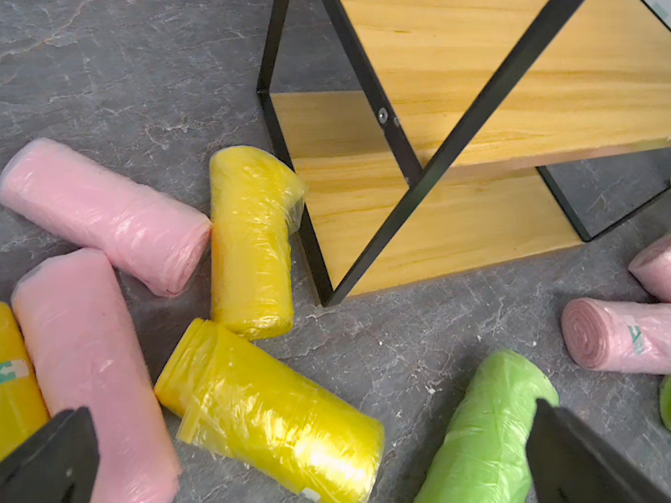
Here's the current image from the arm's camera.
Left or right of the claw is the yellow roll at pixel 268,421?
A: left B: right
A: left

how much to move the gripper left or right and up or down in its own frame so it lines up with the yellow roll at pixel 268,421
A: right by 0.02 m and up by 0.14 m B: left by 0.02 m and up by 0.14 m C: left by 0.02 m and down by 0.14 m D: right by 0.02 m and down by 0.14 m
C: left by 0.02 m and down by 0.14 m

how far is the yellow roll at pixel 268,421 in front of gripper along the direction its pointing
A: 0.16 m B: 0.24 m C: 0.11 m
C: 0.11 m

